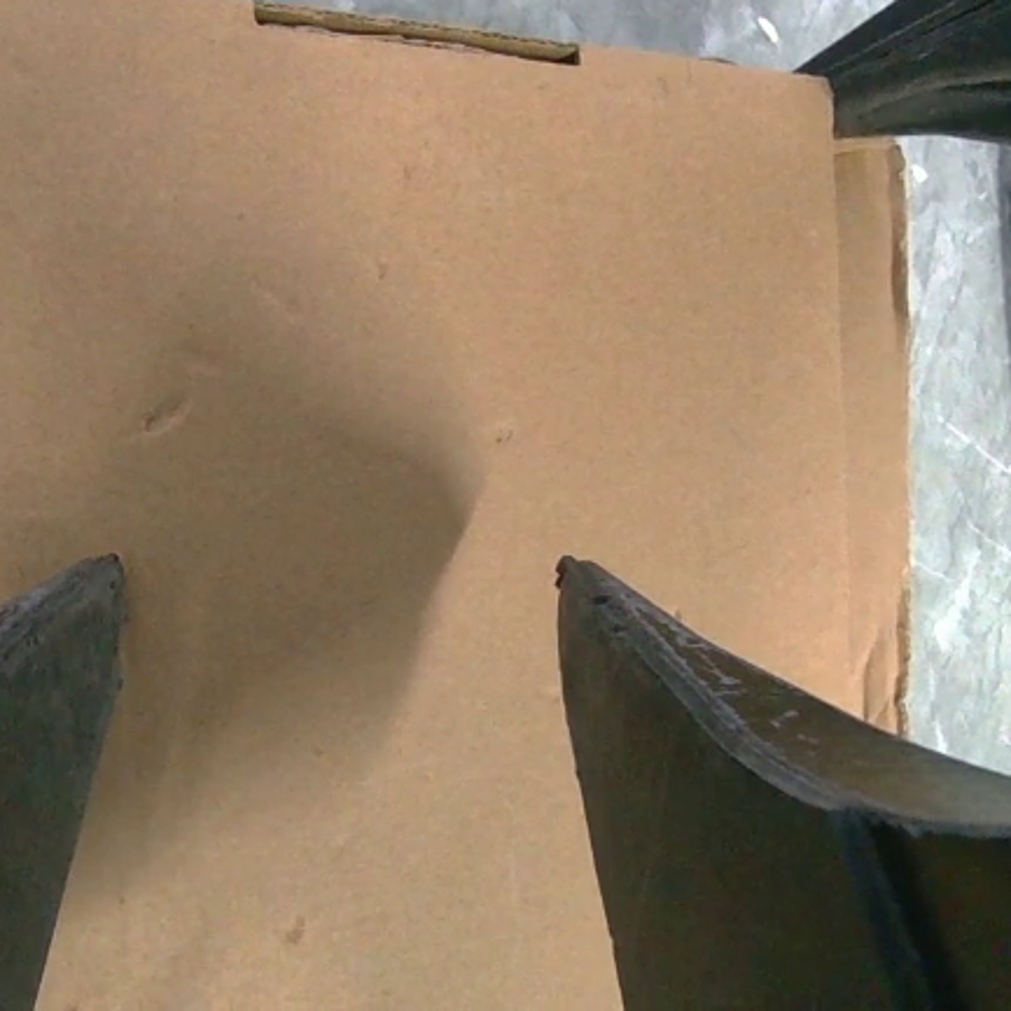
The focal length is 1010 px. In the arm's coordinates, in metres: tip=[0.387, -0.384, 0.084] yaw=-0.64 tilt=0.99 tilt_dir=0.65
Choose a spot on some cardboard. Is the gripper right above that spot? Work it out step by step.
Cardboard: at (351, 311)
Where the gripper would land: (309, 570)
Error right in the picture ≈ 0.005 m
Error up in the picture ≈ 0.041 m
Picture right, in the arm's axes = (cos(yaw), sin(yaw)) = (cos(-0.64), sin(-0.64)) = (0.802, -0.597)
Picture up, in the arm's axes = (-sin(yaw), cos(yaw)) = (0.597, 0.802)
Move = error right * picture right + error up * picture up = 0.005 * (0.802, -0.597) + 0.041 * (0.597, 0.802) = (0.028, 0.030) m
New position = tip + move = (0.387, -0.384) + (0.028, 0.030) = (0.415, -0.354) m
Length of the move = sqrt(0.028^2 + 0.030^2) = 0.041 m
Lined up (within 0.02 m)? 0.041 >= 0.02, so no
